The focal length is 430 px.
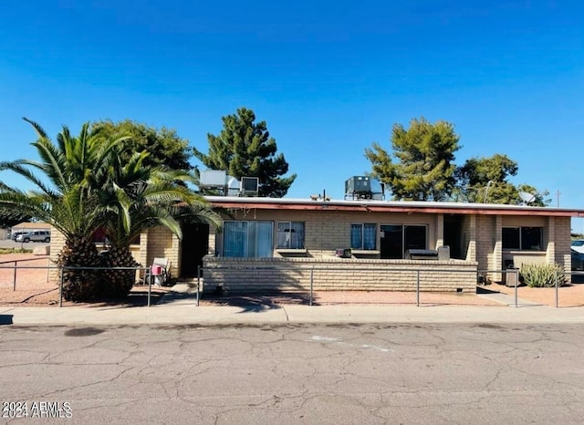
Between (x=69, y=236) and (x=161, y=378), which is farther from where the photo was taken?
(x=69, y=236)

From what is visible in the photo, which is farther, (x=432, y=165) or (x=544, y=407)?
(x=432, y=165)

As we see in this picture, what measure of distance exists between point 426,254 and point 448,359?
29.3 ft

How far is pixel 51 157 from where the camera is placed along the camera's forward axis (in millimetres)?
11031

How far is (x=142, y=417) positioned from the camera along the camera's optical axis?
4363 mm

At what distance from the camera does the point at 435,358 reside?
6816mm

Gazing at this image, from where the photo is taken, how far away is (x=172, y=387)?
5.31 metres

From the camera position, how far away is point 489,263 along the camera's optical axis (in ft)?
56.9

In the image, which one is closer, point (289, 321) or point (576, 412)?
point (576, 412)

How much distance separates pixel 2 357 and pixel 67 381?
76.6 inches

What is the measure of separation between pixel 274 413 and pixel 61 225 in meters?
9.39

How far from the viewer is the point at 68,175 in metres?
11.2

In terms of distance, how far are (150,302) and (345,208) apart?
781 cm

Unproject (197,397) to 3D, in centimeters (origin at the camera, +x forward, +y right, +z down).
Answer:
(496, -110, 215)

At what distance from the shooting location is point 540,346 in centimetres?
784

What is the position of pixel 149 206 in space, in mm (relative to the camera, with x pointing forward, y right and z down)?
(11914, -3994, -166)

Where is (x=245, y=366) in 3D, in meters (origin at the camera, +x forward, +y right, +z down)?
(6.27, -0.68, 2.26)

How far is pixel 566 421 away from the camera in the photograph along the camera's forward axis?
4.41 metres

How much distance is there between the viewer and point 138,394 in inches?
198

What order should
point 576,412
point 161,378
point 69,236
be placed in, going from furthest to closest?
point 69,236
point 161,378
point 576,412

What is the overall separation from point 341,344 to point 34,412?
16.0 feet

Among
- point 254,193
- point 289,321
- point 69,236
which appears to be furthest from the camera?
point 254,193

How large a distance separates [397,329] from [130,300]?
24.2ft
